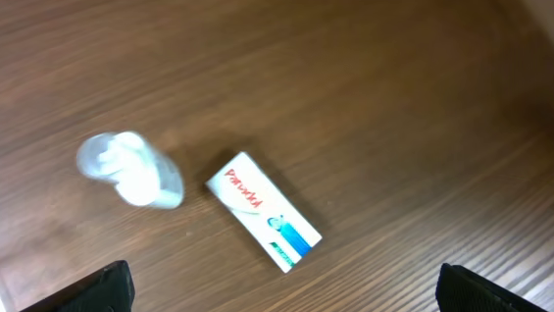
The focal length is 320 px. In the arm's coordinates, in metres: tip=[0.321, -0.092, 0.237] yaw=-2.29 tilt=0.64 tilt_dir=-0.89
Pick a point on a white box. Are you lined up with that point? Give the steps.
White box: at (255, 201)
Going straight down, the gripper lands at: (265, 241)
Gap right in the image ≈ -0.012 m
Gap up in the image ≈ 0.039 m
Image right, in the arm's axes = (cos(yaw), sin(yaw)) = (cos(-2.29), sin(-2.29)) = (-0.659, -0.752)
Image up, in the arm's axes = (-sin(yaw), cos(yaw)) = (0.752, -0.659)
Move = gap right × image right + gap up × image up = -0.012 × (-0.659, -0.752) + 0.039 × (0.752, -0.659) = (0.037, -0.017) m
Target = tip + move = (0.321, -0.092) + (0.037, -0.017) = (0.358, -0.109) m
Length of the move = √(0.037² + (-0.017)²) = 0.041 m
Lined up (within 0.02 m)? 0.041 ≥ 0.02, so no
